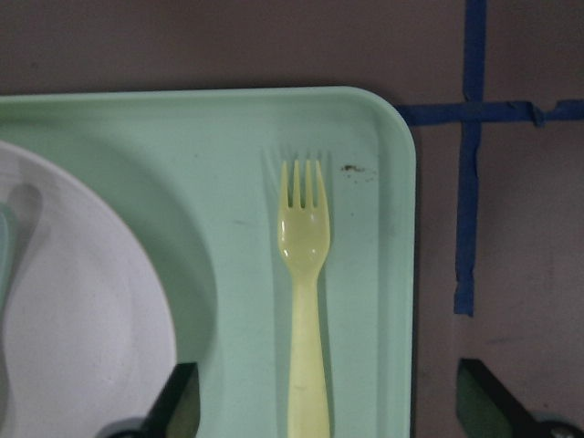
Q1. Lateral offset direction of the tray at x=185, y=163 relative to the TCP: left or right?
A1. left

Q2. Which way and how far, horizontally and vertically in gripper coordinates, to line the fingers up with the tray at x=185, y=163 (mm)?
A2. left: 65; up: 79

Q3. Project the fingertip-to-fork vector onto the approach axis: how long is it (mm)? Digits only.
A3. 54

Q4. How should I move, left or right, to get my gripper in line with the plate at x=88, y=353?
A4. left

